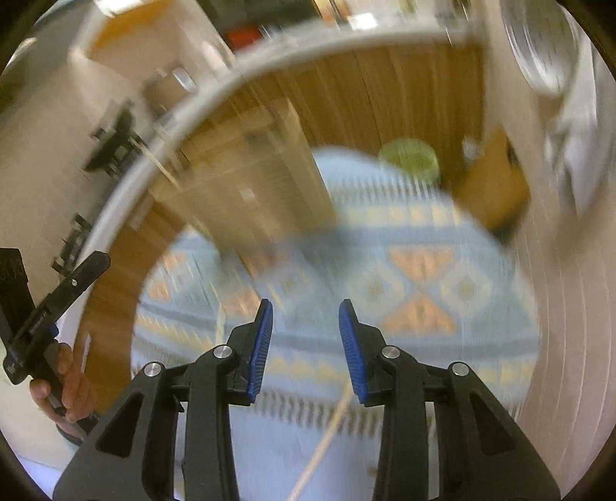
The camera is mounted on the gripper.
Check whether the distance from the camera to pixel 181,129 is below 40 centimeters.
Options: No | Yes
No
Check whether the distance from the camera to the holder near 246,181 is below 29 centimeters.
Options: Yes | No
Yes
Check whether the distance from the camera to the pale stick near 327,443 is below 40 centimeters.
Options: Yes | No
Yes
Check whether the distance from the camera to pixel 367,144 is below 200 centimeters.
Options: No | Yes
Yes
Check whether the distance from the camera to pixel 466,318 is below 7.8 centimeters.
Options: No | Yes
No
